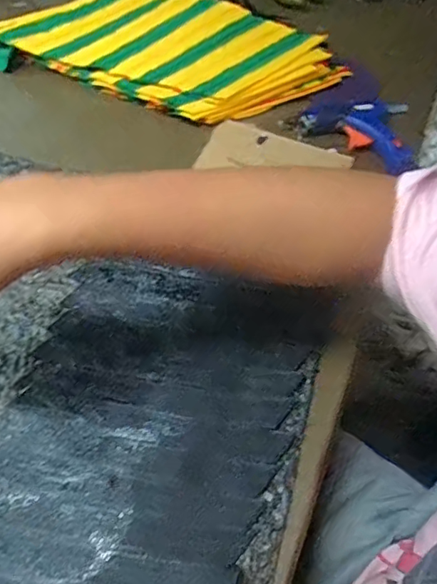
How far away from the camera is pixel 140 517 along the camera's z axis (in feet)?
1.158

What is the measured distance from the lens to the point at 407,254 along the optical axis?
289 mm

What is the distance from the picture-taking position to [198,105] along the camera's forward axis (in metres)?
0.586

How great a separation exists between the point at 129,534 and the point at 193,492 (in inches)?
2.02

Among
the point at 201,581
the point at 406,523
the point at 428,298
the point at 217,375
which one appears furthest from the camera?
the point at 406,523

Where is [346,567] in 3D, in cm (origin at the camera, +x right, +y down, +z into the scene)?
(12.0, 26.0, 47.4)

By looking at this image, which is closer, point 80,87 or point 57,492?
point 57,492

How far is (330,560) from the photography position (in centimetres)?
48.6

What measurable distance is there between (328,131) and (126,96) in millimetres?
235

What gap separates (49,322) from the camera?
443mm

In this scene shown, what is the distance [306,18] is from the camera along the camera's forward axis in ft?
2.529

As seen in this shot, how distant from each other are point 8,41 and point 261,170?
48.2 cm

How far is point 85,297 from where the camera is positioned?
17.95 inches

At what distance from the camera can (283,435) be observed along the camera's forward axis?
39.4 centimetres

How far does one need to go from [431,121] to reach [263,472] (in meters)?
0.467

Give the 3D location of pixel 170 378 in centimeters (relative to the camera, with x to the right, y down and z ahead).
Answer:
(-3.9, 7.0, 41.6)

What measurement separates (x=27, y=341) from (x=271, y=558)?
0.833 ft

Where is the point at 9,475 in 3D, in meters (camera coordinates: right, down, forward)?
(-0.149, 0.130, 0.367)

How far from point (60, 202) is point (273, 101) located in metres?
0.419

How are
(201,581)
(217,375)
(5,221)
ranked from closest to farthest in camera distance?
(5,221)
(201,581)
(217,375)

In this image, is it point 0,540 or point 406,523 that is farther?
point 406,523

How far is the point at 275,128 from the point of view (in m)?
0.597

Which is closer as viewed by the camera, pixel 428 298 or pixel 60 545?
pixel 428 298
